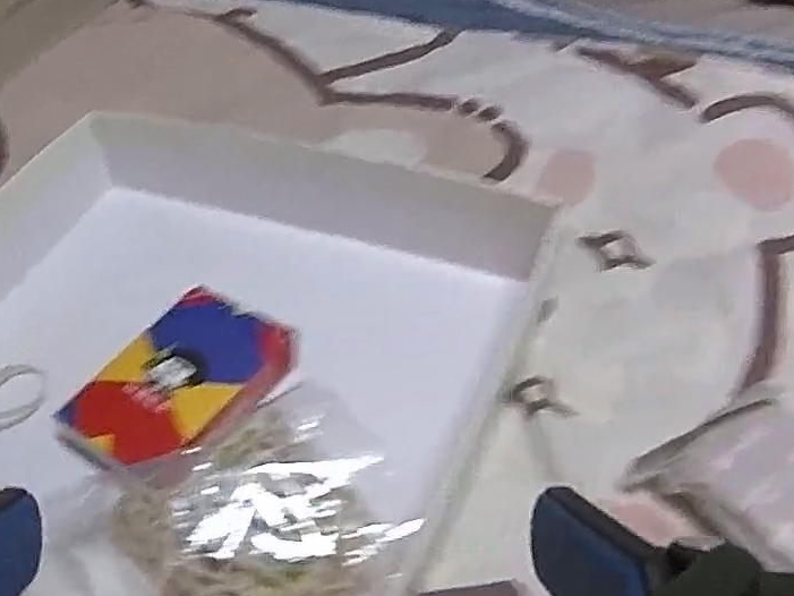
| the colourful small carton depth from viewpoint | 35.5 centimeters. |
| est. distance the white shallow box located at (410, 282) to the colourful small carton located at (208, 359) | 10.5 centimeters. |
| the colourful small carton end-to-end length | 9.2 centimeters. |
